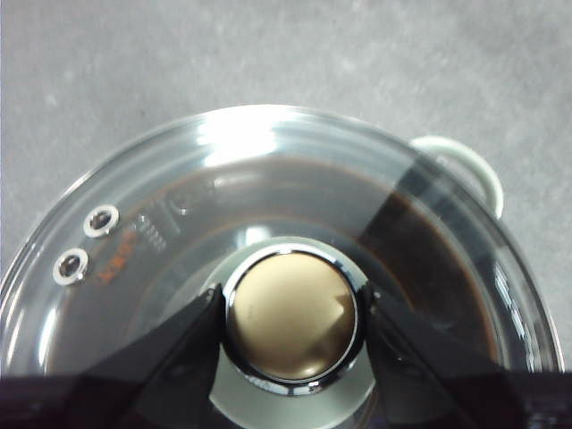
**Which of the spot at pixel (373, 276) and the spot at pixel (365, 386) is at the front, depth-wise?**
the spot at pixel (365, 386)

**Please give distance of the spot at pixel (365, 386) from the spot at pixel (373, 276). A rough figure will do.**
95 mm

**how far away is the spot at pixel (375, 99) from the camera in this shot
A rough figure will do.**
395 mm

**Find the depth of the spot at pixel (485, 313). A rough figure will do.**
199 mm

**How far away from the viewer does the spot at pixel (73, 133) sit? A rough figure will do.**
377 mm

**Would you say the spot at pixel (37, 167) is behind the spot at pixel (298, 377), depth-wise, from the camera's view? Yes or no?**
yes

